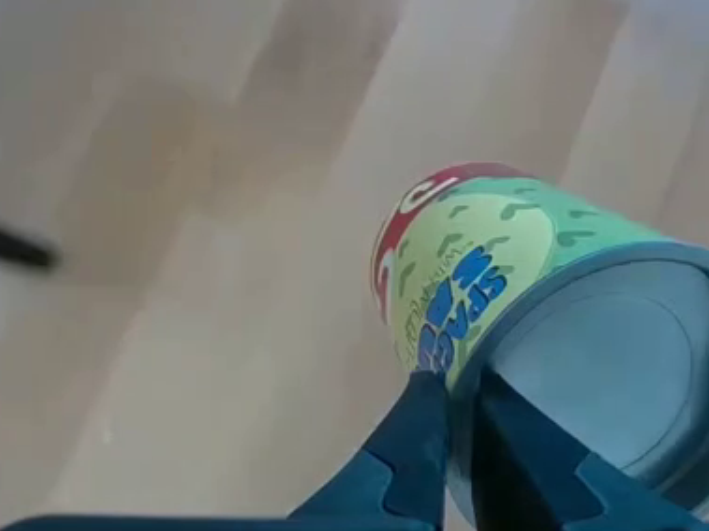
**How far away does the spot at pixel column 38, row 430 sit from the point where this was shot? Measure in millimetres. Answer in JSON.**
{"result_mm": 248}

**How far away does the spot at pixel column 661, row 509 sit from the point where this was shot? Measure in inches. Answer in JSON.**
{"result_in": 2.3}

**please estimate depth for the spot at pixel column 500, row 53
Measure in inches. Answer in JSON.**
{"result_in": 10.7}

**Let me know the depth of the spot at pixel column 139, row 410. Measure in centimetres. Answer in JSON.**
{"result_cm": 24.9}

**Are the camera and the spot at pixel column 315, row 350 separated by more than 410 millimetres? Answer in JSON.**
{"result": false}

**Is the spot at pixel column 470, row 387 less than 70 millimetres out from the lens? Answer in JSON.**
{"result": false}

